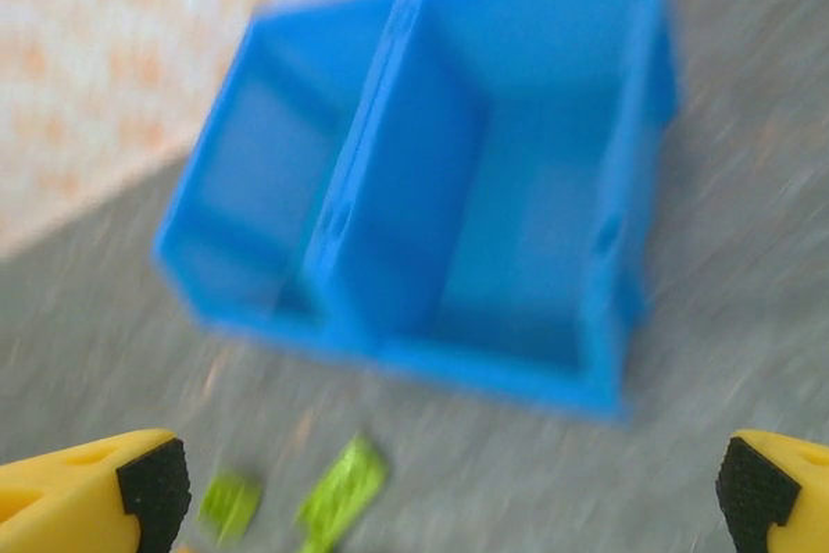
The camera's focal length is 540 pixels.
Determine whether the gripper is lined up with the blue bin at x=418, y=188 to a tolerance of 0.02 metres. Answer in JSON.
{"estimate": false}
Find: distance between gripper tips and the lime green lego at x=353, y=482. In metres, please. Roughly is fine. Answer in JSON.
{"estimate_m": 0.28}
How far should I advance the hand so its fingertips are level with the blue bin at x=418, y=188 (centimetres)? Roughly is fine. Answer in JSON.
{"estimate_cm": 26}
